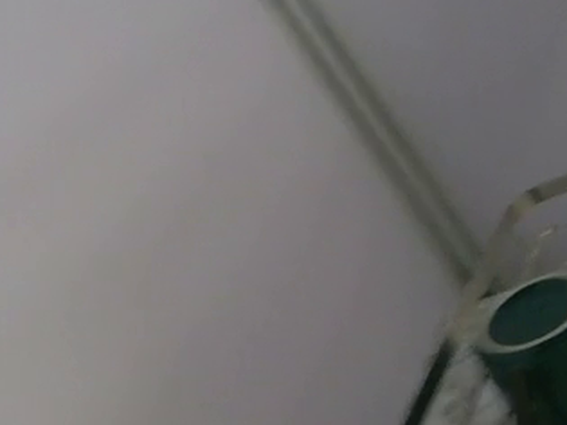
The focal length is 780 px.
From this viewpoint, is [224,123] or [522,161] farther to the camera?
[522,161]

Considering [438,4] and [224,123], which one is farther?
[438,4]

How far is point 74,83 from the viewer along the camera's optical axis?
1.711 feet

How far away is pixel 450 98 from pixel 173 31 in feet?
0.85

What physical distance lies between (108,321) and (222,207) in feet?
0.47

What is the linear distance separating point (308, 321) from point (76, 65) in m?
0.26

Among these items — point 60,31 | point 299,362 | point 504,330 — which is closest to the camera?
point 504,330

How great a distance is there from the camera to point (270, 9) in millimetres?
713

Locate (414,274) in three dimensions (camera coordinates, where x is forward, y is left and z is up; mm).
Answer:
(743, -122, -60)

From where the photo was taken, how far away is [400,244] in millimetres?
743

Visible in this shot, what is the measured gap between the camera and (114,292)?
486 millimetres

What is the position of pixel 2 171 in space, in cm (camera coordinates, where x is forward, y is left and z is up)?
(45.6, 16.8, 2.4)

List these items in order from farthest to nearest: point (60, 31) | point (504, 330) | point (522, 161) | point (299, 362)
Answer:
point (522, 161) → point (299, 362) → point (60, 31) → point (504, 330)

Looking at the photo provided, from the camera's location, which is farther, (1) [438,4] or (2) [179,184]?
(1) [438,4]

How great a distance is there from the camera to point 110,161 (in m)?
0.52

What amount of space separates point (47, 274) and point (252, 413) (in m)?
0.18

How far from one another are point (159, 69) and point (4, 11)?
0.12m

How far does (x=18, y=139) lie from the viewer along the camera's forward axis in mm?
473

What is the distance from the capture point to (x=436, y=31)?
2.268ft

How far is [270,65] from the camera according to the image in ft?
2.26

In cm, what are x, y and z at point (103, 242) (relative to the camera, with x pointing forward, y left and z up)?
(49.4, 11.6, -1.9)

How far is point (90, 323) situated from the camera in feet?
1.53

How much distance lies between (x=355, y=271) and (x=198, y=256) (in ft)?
0.58
